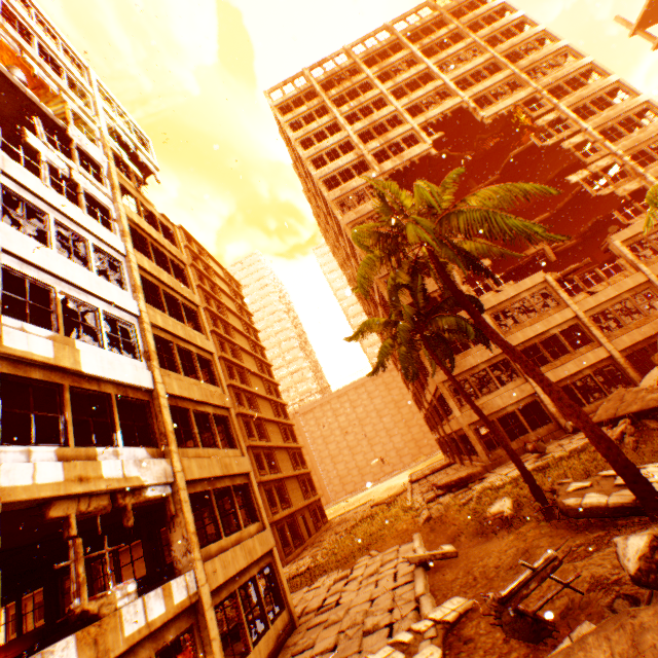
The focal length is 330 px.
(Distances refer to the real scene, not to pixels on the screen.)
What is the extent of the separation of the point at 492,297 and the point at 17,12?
1146 inches

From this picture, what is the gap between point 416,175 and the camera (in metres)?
35.6

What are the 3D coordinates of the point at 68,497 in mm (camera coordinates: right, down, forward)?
(-5366, 3461, 6773)

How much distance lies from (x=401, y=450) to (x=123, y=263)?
59584 millimetres

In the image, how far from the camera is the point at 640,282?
69.2 ft

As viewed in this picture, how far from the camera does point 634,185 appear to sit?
76.9ft

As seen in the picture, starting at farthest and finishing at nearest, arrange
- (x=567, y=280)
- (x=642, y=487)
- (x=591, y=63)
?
(x=591, y=63)
(x=567, y=280)
(x=642, y=487)

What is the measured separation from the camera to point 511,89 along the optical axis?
31062 millimetres

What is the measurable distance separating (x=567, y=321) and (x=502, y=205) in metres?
13.9

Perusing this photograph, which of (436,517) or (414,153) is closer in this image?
(436,517)

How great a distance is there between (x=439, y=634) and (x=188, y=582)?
6122 mm

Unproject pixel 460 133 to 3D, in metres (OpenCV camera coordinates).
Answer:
(13.15, -19.65, 33.00)

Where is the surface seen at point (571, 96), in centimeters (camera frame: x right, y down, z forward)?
(2003, -1927, 2722)

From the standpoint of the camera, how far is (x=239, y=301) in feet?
154

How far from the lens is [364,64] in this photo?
34.4 m

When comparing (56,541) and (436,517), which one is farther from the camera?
(436,517)

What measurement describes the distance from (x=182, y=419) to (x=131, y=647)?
9.19m

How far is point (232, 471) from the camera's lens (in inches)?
509

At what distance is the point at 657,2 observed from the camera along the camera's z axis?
33375mm

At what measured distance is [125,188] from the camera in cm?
1664

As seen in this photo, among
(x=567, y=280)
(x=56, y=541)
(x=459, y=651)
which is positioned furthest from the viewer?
(x=567, y=280)

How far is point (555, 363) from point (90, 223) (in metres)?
25.2

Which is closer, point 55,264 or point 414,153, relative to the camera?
point 55,264
